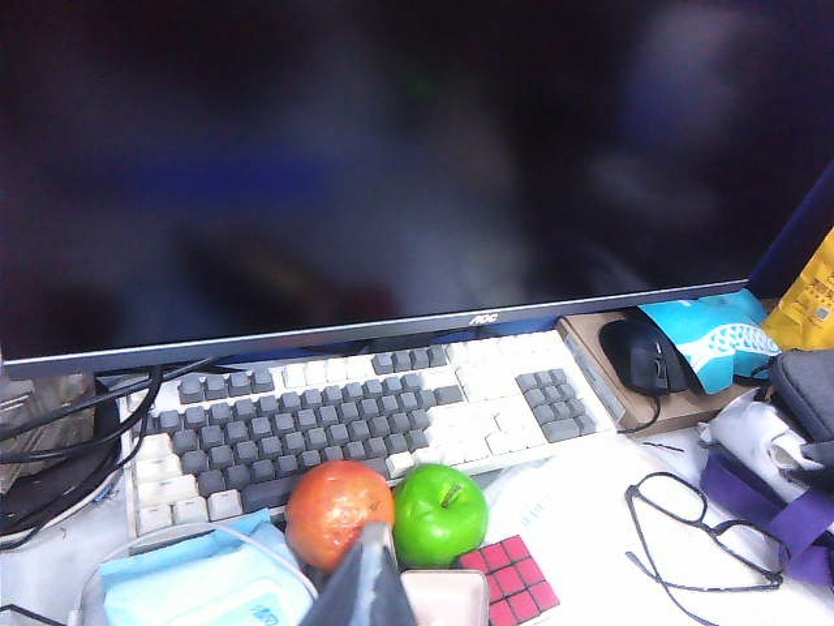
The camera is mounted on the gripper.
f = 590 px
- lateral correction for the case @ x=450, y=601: right: 2.2 cm
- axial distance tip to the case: 18.0 cm
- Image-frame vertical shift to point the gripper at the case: down
